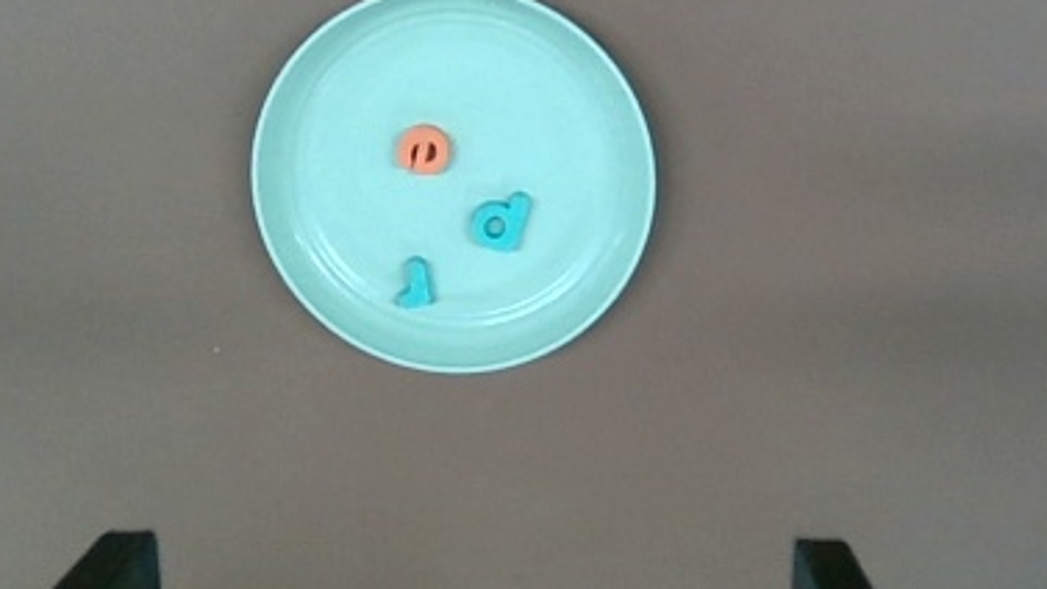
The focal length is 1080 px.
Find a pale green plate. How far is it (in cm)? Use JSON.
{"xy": [479, 62], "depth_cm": 53.3}
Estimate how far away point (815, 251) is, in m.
0.56
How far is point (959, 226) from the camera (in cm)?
55.2
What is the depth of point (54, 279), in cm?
57.6
